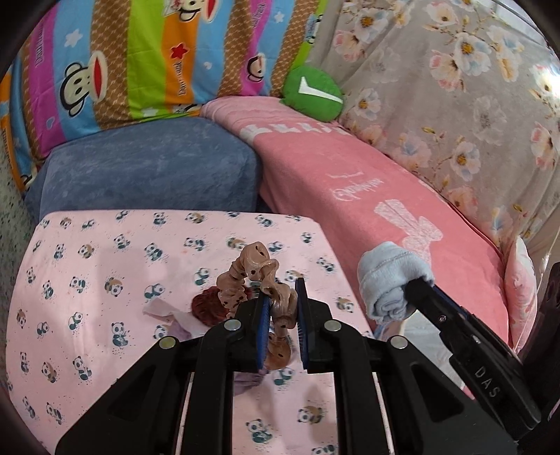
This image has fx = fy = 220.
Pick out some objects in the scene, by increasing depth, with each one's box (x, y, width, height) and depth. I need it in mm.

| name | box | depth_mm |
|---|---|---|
| blue blanket | [26, 117, 235, 106] | 523 |
| pink blanket | [201, 97, 307, 244] | 533 |
| green cushion | [281, 66, 62, 56] | 946 |

